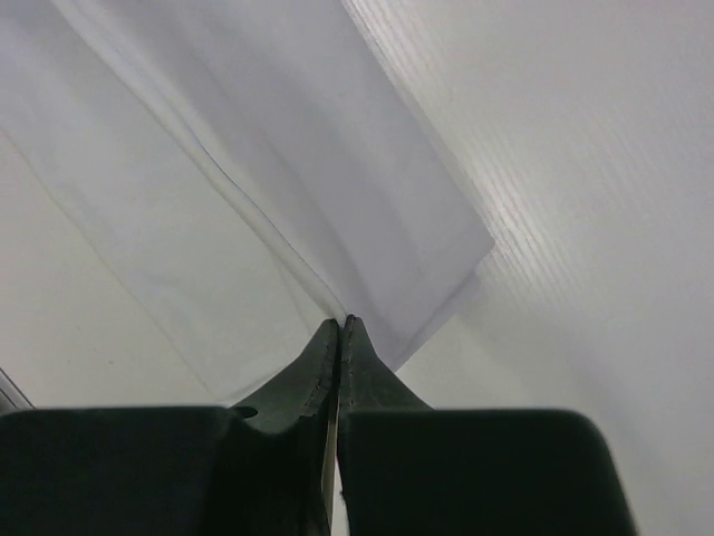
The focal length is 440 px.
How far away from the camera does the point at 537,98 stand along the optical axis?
0.704 feet

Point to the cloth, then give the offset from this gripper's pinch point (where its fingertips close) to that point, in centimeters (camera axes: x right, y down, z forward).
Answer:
(280,190), offset (-3.8, -6.4, 9.6)

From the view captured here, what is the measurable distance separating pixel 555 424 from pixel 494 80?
217mm

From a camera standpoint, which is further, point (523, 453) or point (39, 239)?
point (39, 239)

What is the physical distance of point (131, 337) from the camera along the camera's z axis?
0.941 ft

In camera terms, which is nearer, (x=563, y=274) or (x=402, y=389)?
(x=402, y=389)

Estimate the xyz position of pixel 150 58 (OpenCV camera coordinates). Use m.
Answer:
(-0.112, -0.114, 0.233)

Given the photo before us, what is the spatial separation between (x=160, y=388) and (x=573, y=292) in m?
0.27

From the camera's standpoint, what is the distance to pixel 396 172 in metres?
0.23

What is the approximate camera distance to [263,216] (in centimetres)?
24.9

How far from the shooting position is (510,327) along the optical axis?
248 mm

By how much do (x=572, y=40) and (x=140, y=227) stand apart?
254mm

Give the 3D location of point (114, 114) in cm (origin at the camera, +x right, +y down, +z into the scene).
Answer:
(-13.9, -8.9, 24.8)

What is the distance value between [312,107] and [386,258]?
0.09 metres

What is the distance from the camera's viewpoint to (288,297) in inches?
10.34

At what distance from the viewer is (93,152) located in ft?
0.84

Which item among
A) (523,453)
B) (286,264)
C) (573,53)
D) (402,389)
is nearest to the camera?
(523,453)

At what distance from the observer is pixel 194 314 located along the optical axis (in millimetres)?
275
